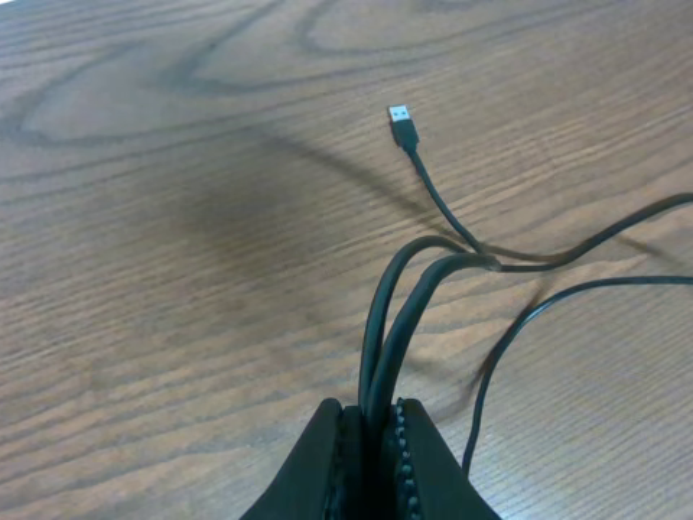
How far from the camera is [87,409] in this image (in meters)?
0.274

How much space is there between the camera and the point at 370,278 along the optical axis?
0.301 metres

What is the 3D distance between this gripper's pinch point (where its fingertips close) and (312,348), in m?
0.195

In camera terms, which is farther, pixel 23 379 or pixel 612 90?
pixel 612 90

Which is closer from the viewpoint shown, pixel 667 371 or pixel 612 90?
pixel 667 371

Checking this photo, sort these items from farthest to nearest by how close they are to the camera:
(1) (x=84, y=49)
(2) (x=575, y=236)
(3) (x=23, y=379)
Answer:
(1) (x=84, y=49) → (2) (x=575, y=236) → (3) (x=23, y=379)

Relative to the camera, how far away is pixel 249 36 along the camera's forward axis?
0.346 metres

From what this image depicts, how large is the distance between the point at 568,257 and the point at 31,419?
0.342m

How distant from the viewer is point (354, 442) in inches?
3.23

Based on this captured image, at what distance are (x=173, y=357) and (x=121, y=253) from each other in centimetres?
7.4

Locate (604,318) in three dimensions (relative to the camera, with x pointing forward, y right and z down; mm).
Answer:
(299, 171, 39)

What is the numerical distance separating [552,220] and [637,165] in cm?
8.4

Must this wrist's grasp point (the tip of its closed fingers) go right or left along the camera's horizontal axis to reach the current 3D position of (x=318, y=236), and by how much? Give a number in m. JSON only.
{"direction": "left", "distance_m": 0.022}

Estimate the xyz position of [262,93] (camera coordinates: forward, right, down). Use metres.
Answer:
(0.334, -0.059, -0.117)

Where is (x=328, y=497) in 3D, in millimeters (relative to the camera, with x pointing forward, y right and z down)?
(65, -2, 33)

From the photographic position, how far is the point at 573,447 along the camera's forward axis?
277 millimetres

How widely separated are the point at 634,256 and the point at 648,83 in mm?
147

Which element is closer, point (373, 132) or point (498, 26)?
point (373, 132)

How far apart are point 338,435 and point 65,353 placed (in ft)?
0.852

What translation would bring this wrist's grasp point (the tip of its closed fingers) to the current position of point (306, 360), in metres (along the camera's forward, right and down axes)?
(0.191, -0.028, 0.027)

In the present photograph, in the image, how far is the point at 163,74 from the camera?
1.097 ft

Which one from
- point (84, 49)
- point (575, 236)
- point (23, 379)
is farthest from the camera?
point (84, 49)

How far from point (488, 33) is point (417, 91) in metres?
0.080

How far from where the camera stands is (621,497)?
27.0 centimetres

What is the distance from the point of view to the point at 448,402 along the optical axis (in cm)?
28.2

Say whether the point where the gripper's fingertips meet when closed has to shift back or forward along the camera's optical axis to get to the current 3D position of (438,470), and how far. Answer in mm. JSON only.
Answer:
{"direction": "back", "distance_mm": 30}

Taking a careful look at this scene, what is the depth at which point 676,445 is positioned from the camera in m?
0.279
